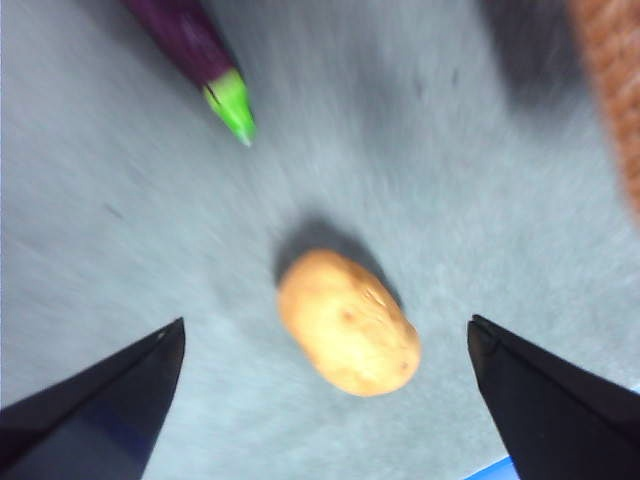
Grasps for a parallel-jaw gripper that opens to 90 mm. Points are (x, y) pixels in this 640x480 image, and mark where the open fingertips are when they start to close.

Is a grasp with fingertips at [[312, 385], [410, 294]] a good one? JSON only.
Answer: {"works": true}

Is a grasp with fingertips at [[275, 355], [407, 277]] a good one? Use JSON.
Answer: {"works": true}

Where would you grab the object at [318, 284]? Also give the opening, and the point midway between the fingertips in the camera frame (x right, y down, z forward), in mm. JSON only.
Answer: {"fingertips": [[290, 362], [399, 279]], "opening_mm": 79, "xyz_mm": [11, 46, 264]}

